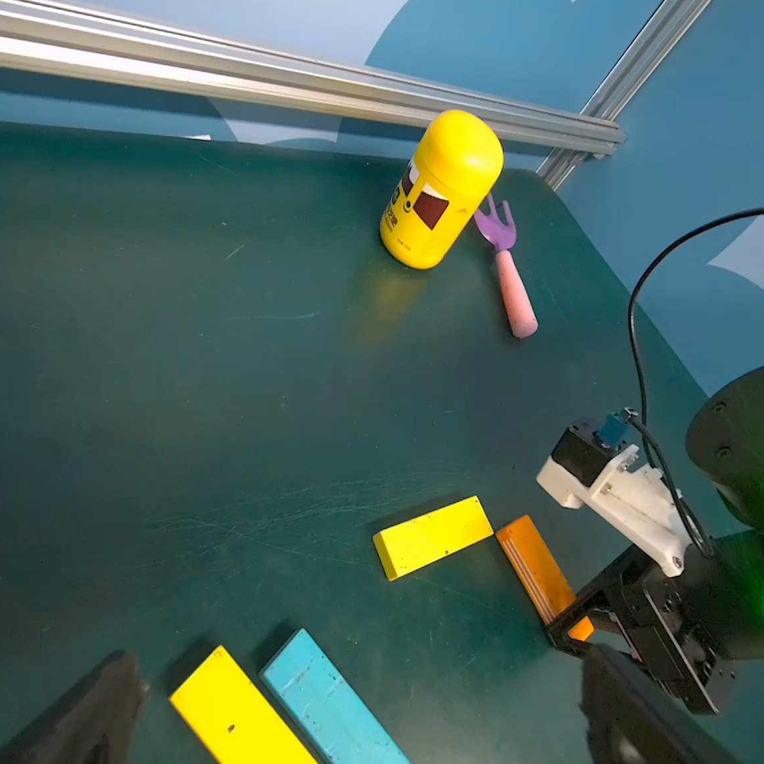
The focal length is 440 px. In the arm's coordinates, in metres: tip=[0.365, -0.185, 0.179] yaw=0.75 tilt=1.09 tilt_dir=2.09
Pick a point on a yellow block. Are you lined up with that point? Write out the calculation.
Yellow block: pixel (242, 731)
Spot straight below the gripper: (234, 677)
Offset right in the image ≈ 0.006 m
Offset up in the image ≈ -0.020 m
Image right, in the arm's axes = (cos(yaw), sin(yaw)) = (cos(0.75), sin(0.75)) = (0.732, 0.682)
Image up, in the arm's axes = (-sin(yaw), cos(yaw)) = (-0.682, 0.732)
Move = offset right × image right + offset up × image up = 0.006 × (0.732, 0.682) + (-0.020) × (-0.682, 0.732) = (0.018, -0.011) m
Goal = tip + move = (0.365, -0.185) + (0.018, -0.011) = (0.383, -0.196) m
Distance to move = √(0.018² + (-0.011)²) = 0.021 m
Lined up (within 0.02 m)? 0.021 ≥ 0.02, so no
